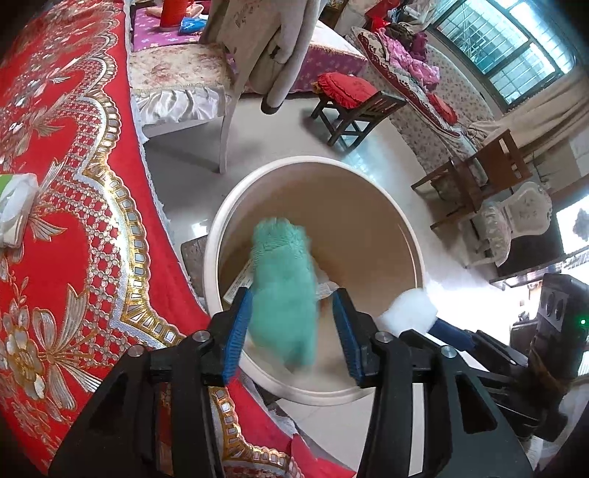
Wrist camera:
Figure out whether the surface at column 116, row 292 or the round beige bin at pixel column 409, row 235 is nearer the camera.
Going with the surface at column 116, row 292.
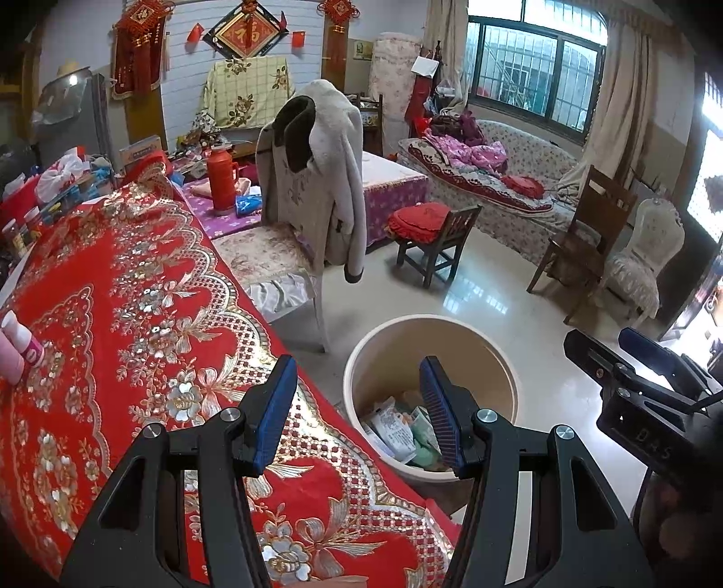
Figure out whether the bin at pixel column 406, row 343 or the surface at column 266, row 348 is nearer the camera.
Going with the surface at column 266, row 348.
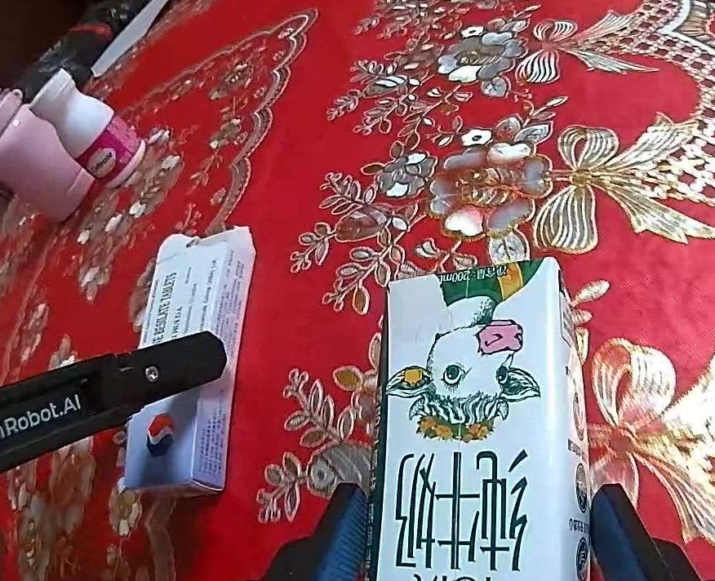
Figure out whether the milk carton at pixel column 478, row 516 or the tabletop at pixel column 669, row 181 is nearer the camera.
Going with the milk carton.
